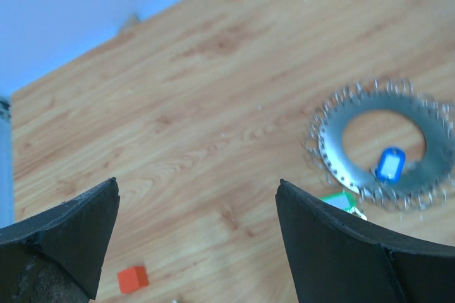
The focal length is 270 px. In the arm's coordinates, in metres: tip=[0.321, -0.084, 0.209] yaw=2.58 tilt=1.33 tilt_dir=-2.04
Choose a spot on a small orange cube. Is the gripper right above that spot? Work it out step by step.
Small orange cube: at (133, 279)
Spot straight below the gripper: (250, 235)
Error right in the image ≈ -0.138 m
Error up in the image ≈ -0.050 m
Image right, in the arm's axes = (cos(yaw), sin(yaw)) = (cos(2.58), sin(2.58)) = (-0.846, 0.533)
Image up, in the arm's axes = (-sin(yaw), cos(yaw)) = (-0.533, -0.846)
Move = error right × image right + error up × image up = -0.138 × (-0.846, 0.533) + (-0.050) × (-0.533, -0.846) = (0.143, -0.031) m
Goal = tip + move = (0.321, -0.084) + (0.143, -0.031) = (0.464, -0.115) m
Distance to move = √(0.143² + (-0.031)²) = 0.146 m
Lined up (within 0.02 m)? 0.146 ≥ 0.02, so no
